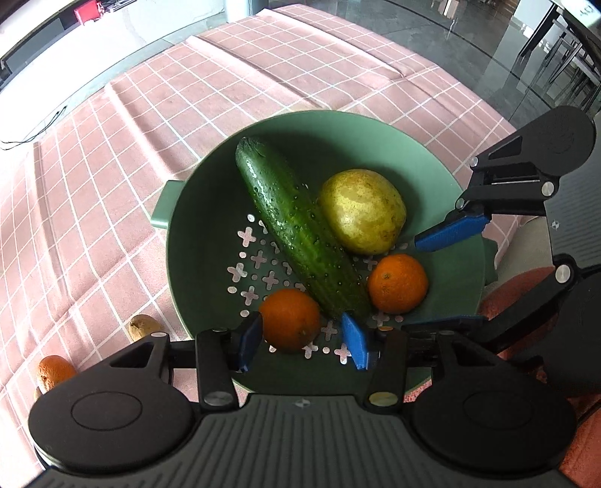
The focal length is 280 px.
<question>Which one is more in the foreground, the round orange at [291, 319] or the yellow-green pear at [362, 210]?</question>
<answer>the round orange</answer>
<question>Which one is more in the foreground, the long dark-green cucumber at [300, 233] or the spot at [124, 159]?</question>
<answer>the long dark-green cucumber at [300, 233]</answer>
<question>Which one is more in the foreground, the green perforated plastic colander at [210, 210] or the spot at [196, 28]?</question>
<answer>the green perforated plastic colander at [210, 210]</answer>
<question>Which one is more in the foreground, the spot at [451, 333] or the spot at [479, 53]?</question>
<answer>the spot at [451, 333]</answer>
